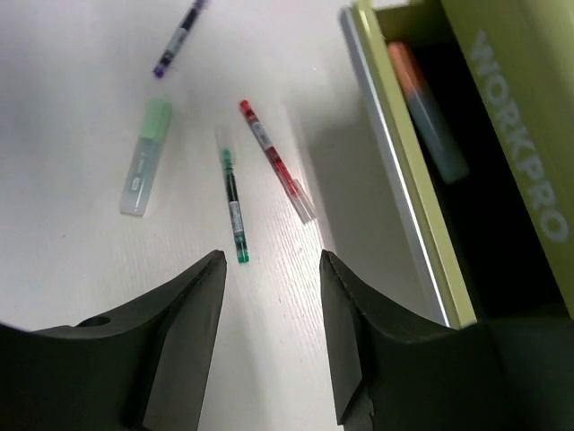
To be level with the drawer at 482,267, the gripper must still advance 5.8 cm.
The left/right displacement of the red pen at 303,206 relative to the tool tip is 2.1 cm right.
Centering the tool tip on the drawer at 482,267 calls for a sideways translation of 15.3 cm right.
